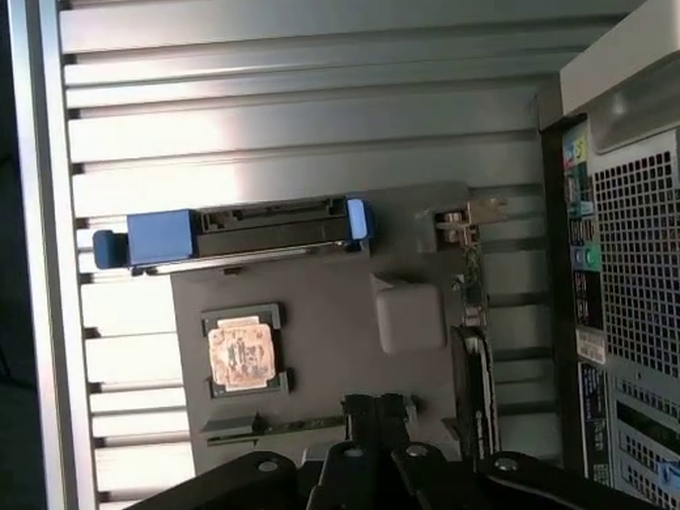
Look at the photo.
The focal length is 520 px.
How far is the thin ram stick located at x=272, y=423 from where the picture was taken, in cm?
36.7 centimeters from the camera.
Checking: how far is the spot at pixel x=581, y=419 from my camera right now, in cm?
It's roughly 35.6 centimeters from the lens.
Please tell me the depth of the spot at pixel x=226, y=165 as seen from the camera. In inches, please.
Looks like 14.6 inches.
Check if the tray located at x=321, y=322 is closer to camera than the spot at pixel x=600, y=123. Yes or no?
No.
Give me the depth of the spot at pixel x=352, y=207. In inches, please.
It's about 8.2 inches away.
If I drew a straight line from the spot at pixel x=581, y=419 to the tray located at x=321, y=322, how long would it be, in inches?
7.6 inches or so.
